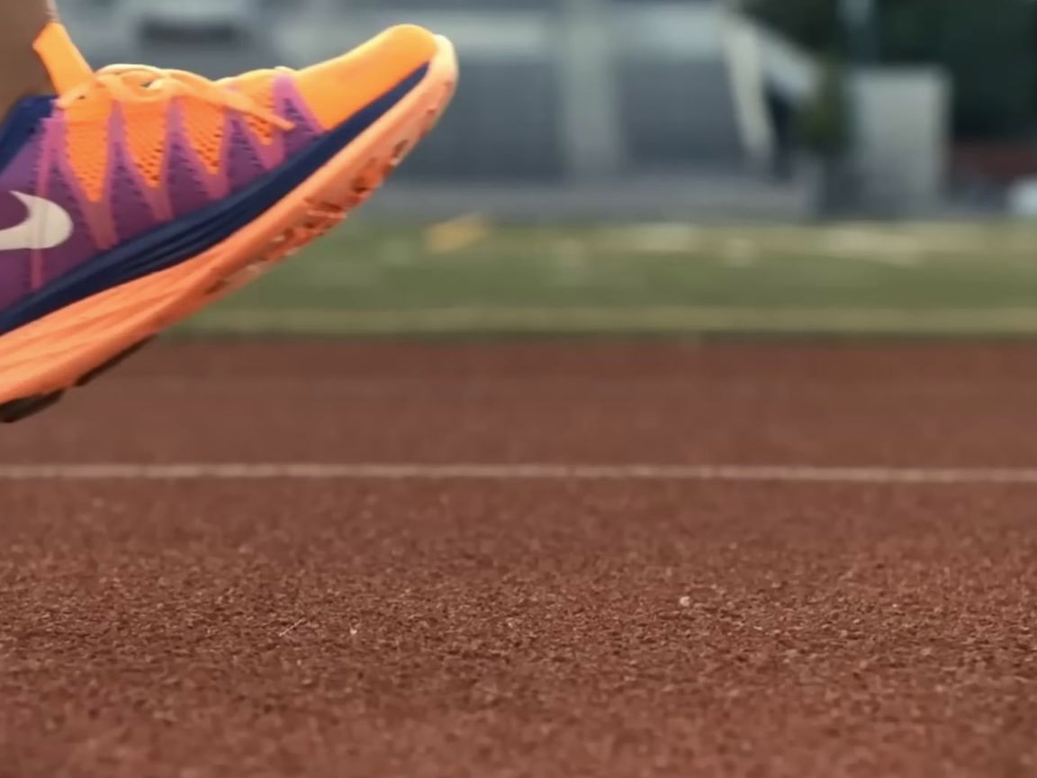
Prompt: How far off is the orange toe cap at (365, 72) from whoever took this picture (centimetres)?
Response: 104.0 centimetres

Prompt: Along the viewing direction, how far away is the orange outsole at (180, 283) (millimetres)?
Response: 1040 millimetres

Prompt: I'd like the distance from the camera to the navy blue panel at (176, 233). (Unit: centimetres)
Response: 104.0 centimetres

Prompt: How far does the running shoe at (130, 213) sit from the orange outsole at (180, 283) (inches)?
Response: 1.4 inches

